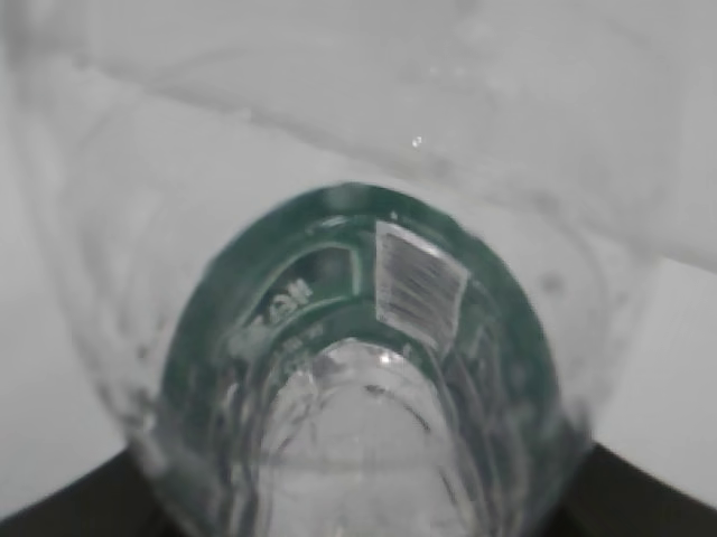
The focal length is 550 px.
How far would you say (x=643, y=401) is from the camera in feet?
1.058

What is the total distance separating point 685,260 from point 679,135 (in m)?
0.104

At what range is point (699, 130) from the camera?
0.339m

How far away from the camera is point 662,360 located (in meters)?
0.344

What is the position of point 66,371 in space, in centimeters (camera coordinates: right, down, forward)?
(-16.1, 6.8, 30.4)

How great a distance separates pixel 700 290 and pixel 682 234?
0.041 meters

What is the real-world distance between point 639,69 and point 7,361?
402 millimetres

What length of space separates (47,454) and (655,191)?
1.303 feet

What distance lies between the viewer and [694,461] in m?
0.299

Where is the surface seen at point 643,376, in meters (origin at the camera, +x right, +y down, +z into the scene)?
(0.170, 0.077, 0.334)

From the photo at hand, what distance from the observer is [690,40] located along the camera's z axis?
303mm

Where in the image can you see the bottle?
(359, 369)

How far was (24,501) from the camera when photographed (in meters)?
0.256

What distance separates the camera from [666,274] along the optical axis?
39.8 cm

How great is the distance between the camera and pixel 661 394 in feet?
1.071
